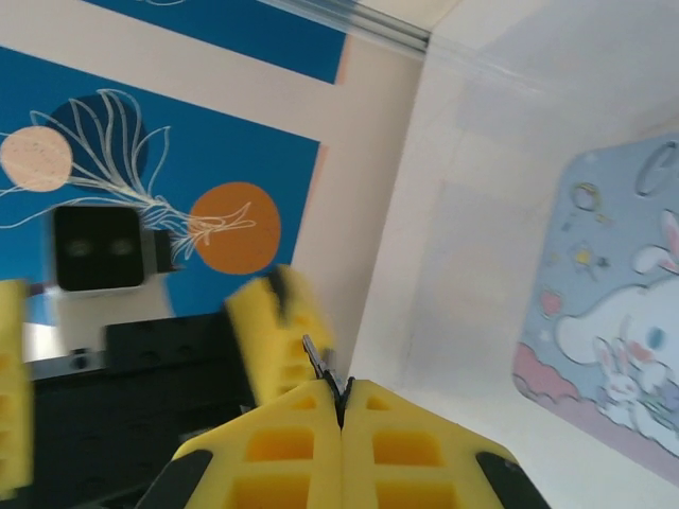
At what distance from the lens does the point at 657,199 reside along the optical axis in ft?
0.549

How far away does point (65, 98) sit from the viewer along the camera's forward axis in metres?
0.657

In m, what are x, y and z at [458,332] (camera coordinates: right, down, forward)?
(0.124, 0.080, 0.419)

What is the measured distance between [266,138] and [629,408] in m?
0.674

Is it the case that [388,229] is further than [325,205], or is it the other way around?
[325,205]

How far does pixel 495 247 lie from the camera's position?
1.288 feet

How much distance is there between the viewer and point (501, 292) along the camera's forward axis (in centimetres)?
36.9

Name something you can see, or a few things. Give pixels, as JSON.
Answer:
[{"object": "key", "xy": [319, 358]}]

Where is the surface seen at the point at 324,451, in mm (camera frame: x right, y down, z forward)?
(-2, 30, 63)

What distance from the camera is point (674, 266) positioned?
15.5cm

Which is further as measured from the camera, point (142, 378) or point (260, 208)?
point (260, 208)

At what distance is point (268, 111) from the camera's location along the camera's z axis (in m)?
0.732

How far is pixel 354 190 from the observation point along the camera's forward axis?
2.532ft

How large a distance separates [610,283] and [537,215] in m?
0.181

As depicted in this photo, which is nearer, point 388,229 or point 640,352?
point 640,352

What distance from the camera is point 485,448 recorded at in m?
0.064

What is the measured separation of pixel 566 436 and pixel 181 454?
0.938 feet

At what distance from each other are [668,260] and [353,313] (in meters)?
0.640
